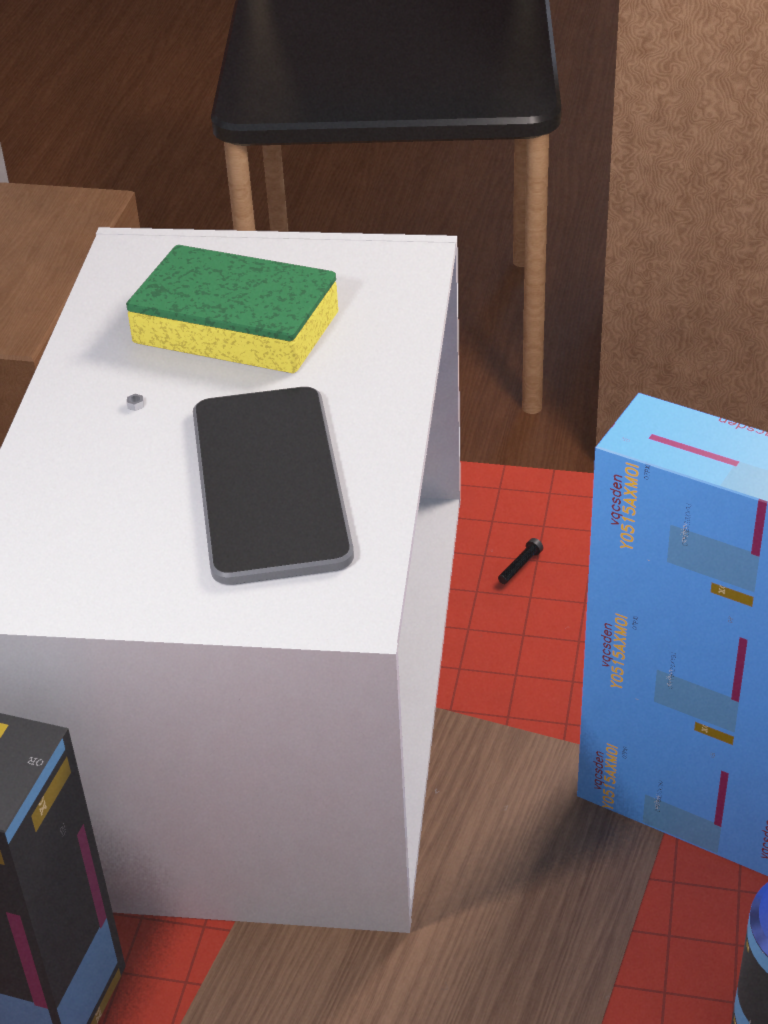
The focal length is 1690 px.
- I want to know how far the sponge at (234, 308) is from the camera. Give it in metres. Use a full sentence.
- Seen from the camera, the sponge at (234, 308) lies at a depth of 1.027m.
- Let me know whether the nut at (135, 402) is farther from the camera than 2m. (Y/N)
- N
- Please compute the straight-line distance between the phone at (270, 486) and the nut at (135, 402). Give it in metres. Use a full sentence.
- The distance of the phone at (270, 486) from the nut at (135, 402) is about 0.120m.
